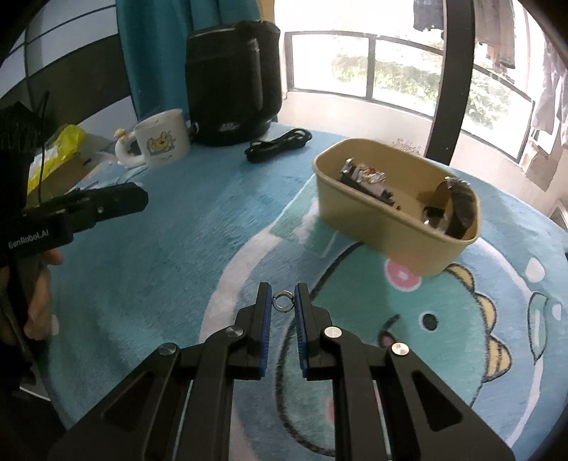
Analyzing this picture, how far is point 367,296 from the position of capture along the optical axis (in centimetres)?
15.4

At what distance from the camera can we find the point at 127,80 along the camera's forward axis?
0.402 meters

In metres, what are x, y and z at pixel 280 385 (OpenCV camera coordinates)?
(-0.001, 0.095, 0.115)

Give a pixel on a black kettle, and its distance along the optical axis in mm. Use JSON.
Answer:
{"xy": [234, 89], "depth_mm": 279}

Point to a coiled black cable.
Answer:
(277, 144)

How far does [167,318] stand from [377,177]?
238 mm

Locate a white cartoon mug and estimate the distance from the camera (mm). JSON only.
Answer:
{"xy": [162, 142], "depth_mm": 293}

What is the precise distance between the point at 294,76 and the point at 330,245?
204.8 centimetres

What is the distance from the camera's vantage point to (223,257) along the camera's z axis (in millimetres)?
189

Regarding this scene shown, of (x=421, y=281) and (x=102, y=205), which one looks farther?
(x=421, y=281)

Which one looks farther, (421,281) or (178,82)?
(178,82)

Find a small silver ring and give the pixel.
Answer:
(283, 302)

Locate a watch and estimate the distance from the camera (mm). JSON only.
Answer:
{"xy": [458, 209], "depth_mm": 128}

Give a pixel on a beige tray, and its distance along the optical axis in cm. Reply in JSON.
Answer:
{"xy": [359, 216], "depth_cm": 17.2}

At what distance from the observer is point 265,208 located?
23.0 centimetres

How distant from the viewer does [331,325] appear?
3.41 inches

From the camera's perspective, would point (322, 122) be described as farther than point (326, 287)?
Yes

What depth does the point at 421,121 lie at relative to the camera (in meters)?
1.255

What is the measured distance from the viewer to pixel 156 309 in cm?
15.3

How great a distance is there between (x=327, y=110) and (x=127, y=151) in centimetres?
175.6

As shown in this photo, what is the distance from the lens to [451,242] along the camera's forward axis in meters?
0.120

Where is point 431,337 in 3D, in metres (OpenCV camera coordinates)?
(0.111, 0.076, 0.122)
